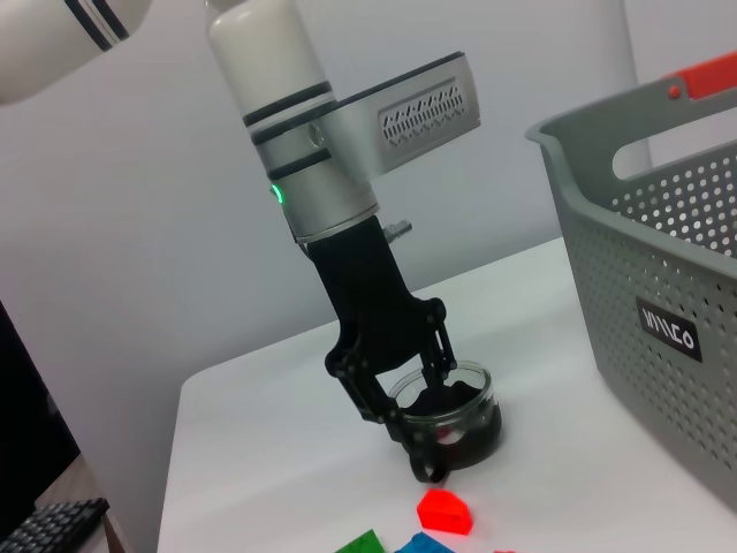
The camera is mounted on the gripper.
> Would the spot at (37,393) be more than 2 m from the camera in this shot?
Nope
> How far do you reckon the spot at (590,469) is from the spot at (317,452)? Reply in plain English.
About 0.221 m apart.
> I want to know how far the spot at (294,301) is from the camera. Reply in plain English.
It's roughly 0.843 m from the lens.
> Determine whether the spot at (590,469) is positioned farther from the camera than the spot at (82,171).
Nope
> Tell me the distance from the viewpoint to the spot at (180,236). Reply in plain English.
Depth: 0.792 m.
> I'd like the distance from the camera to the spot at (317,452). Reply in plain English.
About 0.566 m.
